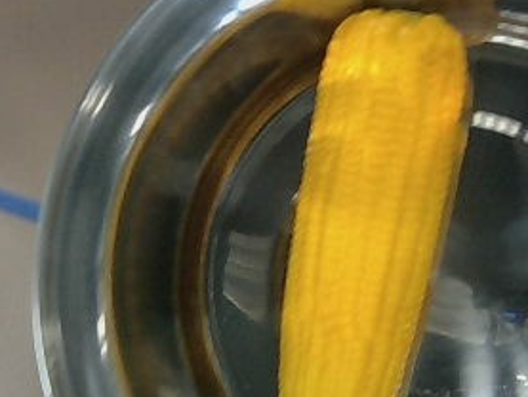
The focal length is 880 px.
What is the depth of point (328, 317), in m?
0.279
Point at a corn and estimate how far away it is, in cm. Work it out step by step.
Position in the image: (387, 128)
Opposite edges: (290, 256), (429, 281)
Span in pixels = √((429 − 290)² + (281 − 256)²) = 141 px
Actual span ≈ 4.5 cm
Depth = focal length × actual span / span in pixels = 880 × 4.5 / 141 = 28.1 cm
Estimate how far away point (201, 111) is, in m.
0.302
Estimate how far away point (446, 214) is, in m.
0.291
